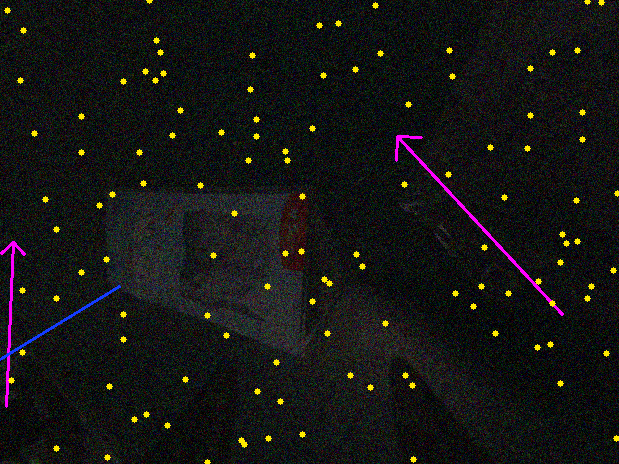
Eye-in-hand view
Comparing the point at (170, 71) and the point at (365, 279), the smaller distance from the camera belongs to the point at (365, 279).
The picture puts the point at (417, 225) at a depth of 11.5 cm.
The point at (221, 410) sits 7.7 cm from the camera.
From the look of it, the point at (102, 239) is 26.6 cm from the camera.
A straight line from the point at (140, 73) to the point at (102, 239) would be 15.8 cm long.
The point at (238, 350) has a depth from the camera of 17.7 cm.
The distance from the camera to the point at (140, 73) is 21.1 cm.
